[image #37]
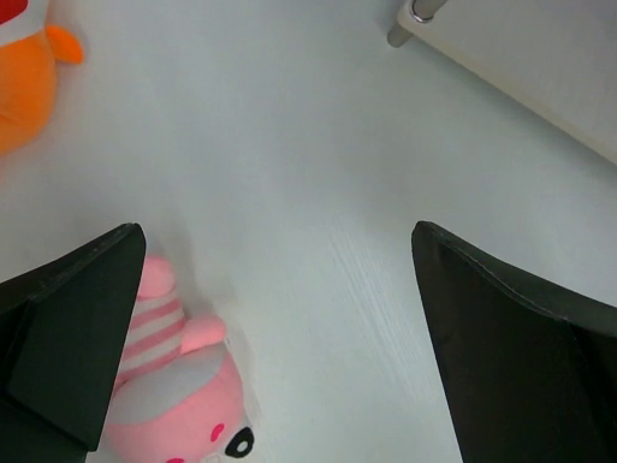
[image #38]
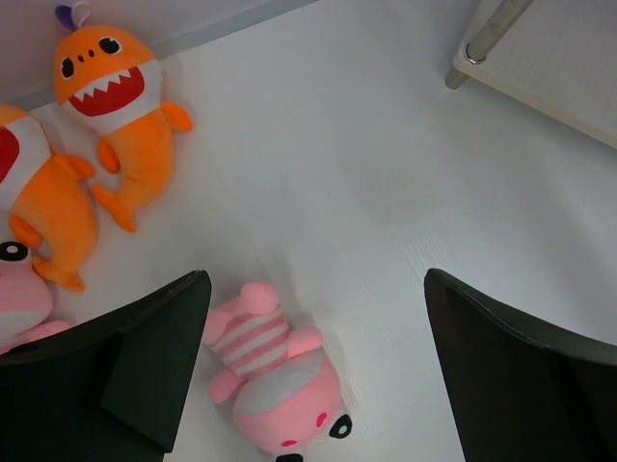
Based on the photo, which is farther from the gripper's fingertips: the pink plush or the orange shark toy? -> the orange shark toy
